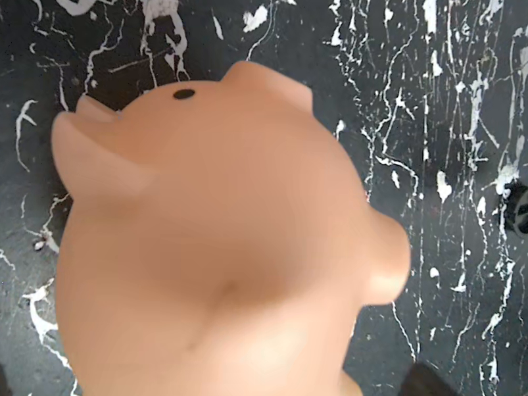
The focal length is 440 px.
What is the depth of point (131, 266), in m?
0.114
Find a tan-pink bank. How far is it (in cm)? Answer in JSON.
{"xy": [229, 250], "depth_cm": 11.1}
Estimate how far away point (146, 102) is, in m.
0.137
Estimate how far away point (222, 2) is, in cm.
20.1
